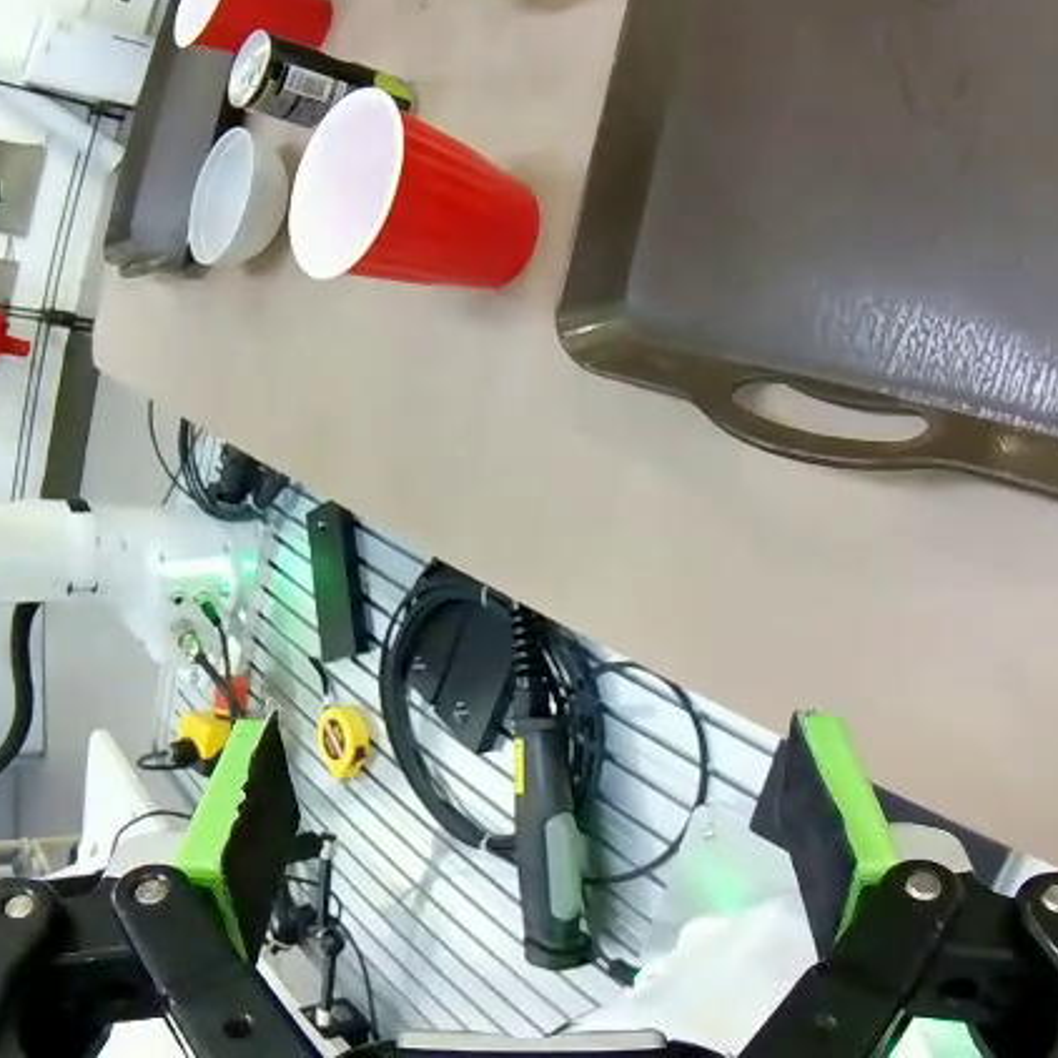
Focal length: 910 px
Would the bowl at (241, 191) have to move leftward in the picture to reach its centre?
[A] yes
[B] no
B

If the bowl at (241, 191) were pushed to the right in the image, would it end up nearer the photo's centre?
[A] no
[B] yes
B

